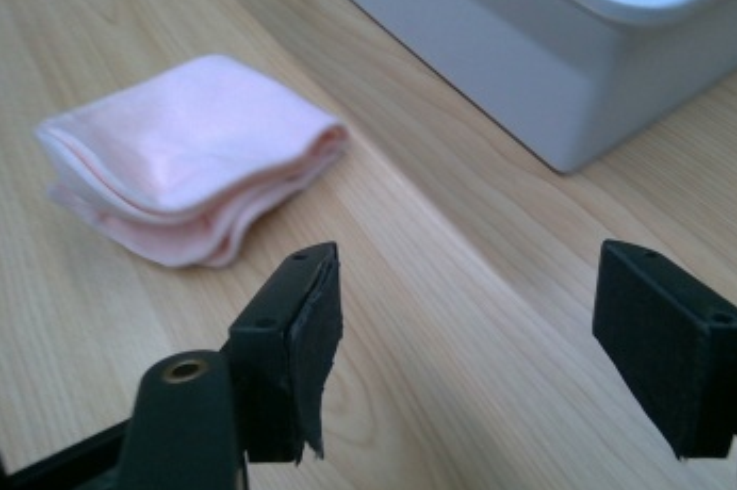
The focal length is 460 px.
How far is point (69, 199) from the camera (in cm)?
18.0
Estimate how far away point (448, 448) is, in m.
0.140
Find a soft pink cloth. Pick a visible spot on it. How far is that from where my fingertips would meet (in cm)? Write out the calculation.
Where the fingertips would meet: at (466, 267), depth ≈ 11.2 cm
Soft pink cloth: at (184, 154), depth ≈ 18.1 cm
Ahead = object depth - fingertip depth = 18.1 - 11.2 = 6.9 cm
Right of the fingertips ≈ -10.5 cm
Down from the fingertips ≈ -4.0 cm
Straight-line distance = √(ahead² + right² + down²) = √(6.9² + (-10.5)² + (-4.0)²) = 13.2 cm
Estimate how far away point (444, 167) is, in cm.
19.9
